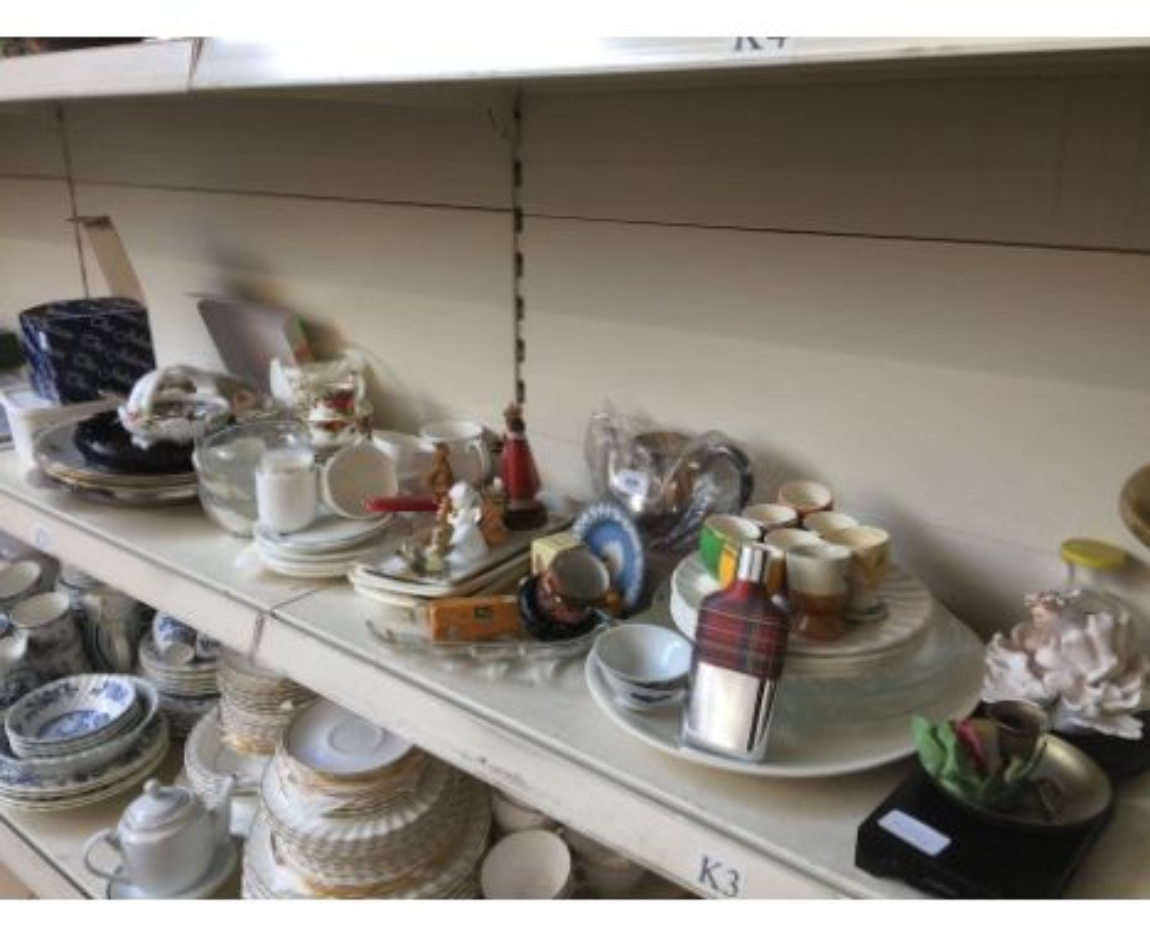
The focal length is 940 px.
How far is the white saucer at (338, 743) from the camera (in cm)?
98.8
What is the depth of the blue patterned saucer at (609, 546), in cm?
85.8
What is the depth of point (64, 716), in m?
1.27
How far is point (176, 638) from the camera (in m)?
1.37
